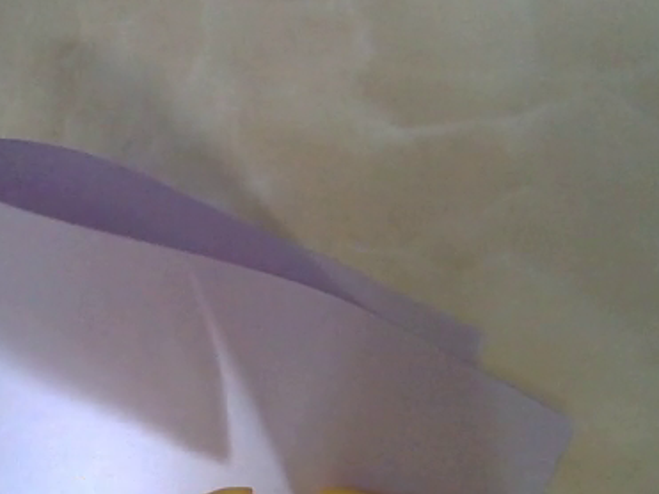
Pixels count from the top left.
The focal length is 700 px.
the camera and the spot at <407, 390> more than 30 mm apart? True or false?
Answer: true
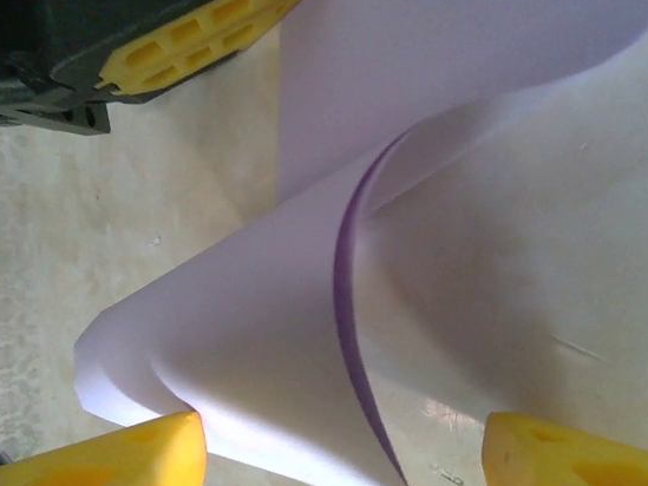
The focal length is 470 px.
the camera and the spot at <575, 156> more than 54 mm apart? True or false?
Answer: true
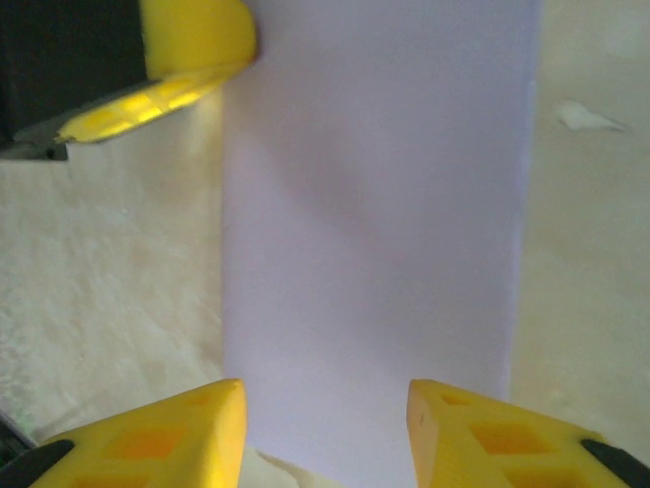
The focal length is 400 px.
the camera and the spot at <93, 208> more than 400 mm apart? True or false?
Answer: false
